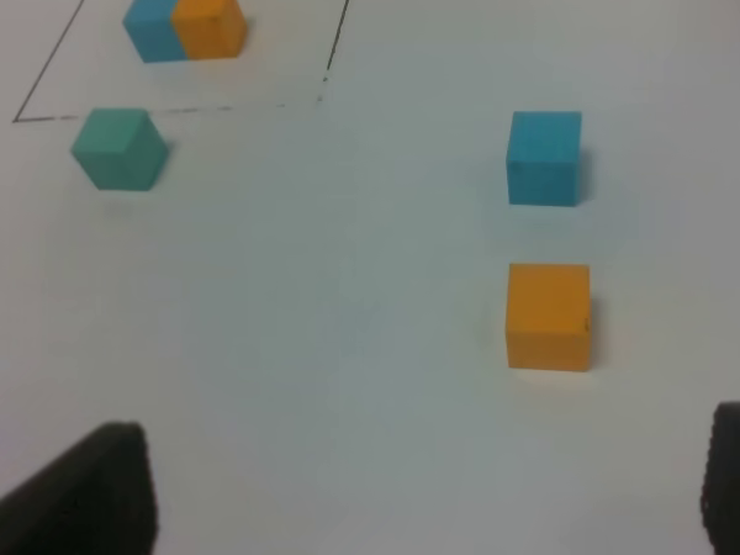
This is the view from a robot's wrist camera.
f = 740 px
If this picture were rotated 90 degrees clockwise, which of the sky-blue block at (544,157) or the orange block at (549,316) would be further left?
The orange block
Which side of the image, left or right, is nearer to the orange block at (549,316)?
Right
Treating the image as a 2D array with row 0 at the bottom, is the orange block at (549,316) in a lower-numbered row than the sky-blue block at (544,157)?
Yes
